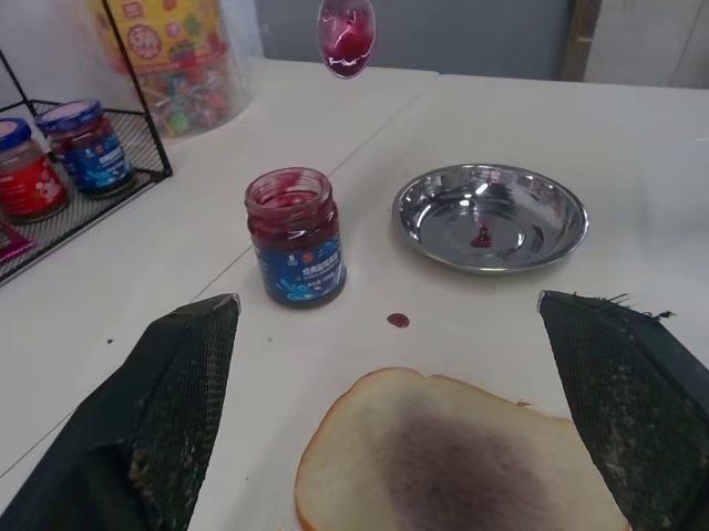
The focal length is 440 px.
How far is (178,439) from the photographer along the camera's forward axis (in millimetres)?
68

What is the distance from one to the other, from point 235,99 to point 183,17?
125mm

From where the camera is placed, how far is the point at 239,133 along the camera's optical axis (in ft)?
1.79

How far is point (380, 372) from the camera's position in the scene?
240 mm

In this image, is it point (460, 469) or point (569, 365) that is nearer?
point (569, 365)

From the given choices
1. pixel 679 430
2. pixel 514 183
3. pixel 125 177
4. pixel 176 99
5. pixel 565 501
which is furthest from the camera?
pixel 176 99

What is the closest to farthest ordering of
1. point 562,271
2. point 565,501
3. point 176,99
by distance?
point 565,501 → point 562,271 → point 176,99

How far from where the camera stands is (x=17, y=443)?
23.7 centimetres

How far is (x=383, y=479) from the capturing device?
0.19m

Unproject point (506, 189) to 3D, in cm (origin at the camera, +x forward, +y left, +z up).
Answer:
(36.3, -12.7, 6.5)

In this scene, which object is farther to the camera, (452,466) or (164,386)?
(452,466)

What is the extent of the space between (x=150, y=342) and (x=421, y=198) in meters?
0.31

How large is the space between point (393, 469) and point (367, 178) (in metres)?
0.29

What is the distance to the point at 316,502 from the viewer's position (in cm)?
19.0

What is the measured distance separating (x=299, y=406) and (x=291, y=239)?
0.309 feet

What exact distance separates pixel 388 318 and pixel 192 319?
0.21m

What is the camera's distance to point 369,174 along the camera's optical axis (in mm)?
433

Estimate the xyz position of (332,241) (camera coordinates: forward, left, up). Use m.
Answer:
(0.275, 0.013, 0.017)

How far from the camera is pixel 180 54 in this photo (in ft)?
1.63

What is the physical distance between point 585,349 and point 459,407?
14.6 centimetres

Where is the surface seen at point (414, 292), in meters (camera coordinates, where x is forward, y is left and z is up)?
(0.300, -0.041, -0.017)

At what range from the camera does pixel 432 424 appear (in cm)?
21.2

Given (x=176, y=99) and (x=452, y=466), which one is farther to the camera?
(x=176, y=99)
